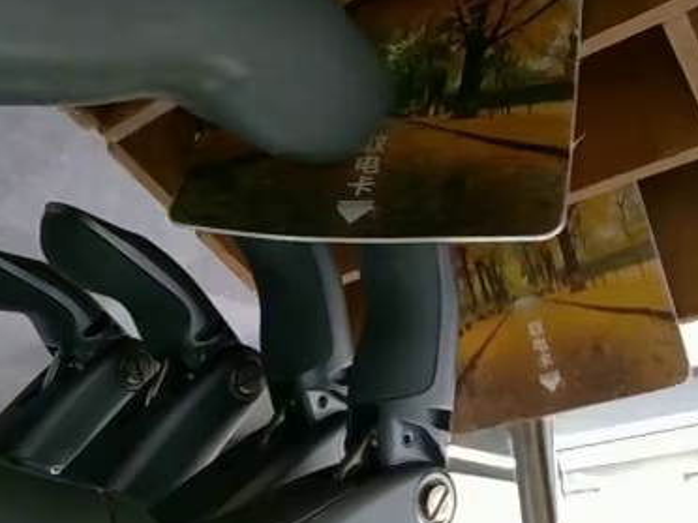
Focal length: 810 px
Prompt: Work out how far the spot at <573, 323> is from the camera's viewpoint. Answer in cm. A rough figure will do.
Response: Roughly 15 cm.

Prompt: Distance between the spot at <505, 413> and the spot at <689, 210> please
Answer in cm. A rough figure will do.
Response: Roughly 5 cm.

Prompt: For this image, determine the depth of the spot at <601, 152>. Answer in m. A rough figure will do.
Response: Roughly 0.13 m.

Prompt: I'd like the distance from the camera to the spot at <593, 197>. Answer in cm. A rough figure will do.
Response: Roughly 15 cm.

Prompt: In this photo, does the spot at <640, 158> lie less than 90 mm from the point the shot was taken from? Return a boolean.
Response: False

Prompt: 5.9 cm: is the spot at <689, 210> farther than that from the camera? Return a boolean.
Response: True

